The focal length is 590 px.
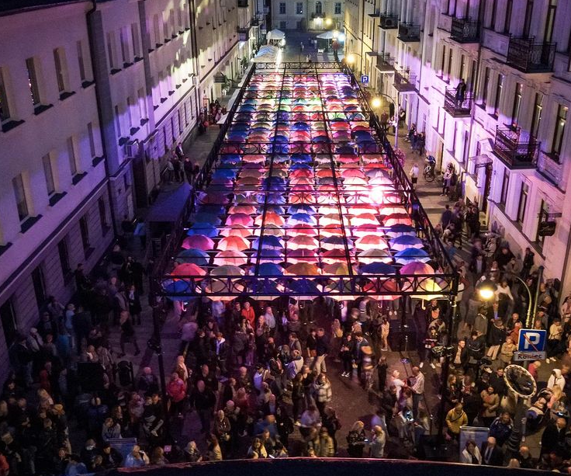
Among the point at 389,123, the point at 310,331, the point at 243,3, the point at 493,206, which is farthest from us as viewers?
the point at 243,3

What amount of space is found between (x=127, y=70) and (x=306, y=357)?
15.9 meters

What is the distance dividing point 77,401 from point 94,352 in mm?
1265

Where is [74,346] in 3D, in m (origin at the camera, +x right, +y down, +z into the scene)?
(-5.94, 3.06, 16.79)

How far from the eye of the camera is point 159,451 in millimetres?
11243

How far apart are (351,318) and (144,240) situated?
10.2m

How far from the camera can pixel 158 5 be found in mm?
31249

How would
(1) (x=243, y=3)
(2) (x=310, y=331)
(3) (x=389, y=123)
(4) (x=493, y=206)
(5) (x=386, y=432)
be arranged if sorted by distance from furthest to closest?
(1) (x=243, y=3)
(3) (x=389, y=123)
(4) (x=493, y=206)
(2) (x=310, y=331)
(5) (x=386, y=432)

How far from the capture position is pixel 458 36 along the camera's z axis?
26227mm

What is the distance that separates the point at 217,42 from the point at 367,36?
15.5 meters

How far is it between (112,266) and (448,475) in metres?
19.0

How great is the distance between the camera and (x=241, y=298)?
1587 cm

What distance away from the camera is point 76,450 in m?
13.6

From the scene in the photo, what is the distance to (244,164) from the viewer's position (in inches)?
955

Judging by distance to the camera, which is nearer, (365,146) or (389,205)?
(389,205)

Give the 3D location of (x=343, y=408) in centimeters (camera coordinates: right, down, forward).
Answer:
(146, 429, 1494)

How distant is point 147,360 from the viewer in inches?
663

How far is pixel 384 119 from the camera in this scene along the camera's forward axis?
3979 cm

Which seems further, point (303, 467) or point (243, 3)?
point (243, 3)

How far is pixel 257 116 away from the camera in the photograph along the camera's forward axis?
3126 centimetres

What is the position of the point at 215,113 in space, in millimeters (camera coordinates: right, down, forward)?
(-5410, -9581, 45483)

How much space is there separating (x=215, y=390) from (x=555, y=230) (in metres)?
11.5

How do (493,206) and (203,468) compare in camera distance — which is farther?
(493,206)
